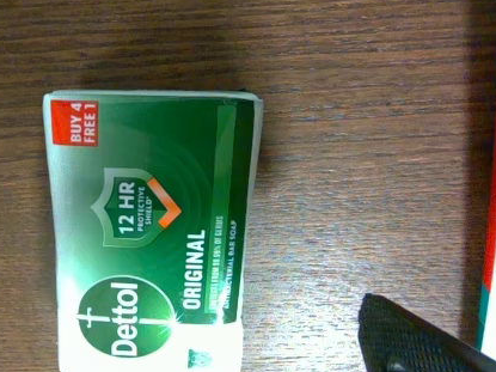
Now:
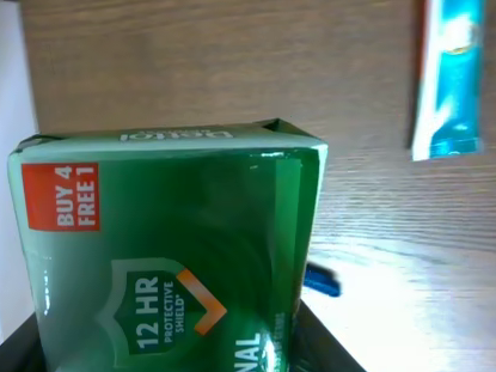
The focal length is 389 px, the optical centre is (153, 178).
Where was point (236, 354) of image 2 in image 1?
moved
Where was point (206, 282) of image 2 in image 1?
moved
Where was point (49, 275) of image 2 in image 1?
moved
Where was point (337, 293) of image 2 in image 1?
out of view
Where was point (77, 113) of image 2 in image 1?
out of view
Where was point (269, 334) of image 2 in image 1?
moved
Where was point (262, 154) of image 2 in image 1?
moved
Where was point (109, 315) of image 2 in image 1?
moved
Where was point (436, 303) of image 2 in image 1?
out of view
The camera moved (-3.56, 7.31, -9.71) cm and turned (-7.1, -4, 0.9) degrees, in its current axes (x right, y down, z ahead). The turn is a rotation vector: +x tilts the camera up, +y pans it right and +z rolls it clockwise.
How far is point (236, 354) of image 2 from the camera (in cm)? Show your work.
Match in image 1: it moved, so can't triangulate
Depth ~ 7.2 cm
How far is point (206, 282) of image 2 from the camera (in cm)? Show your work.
Match in image 1: it moved, so can't triangulate
Depth ~ 6.8 cm
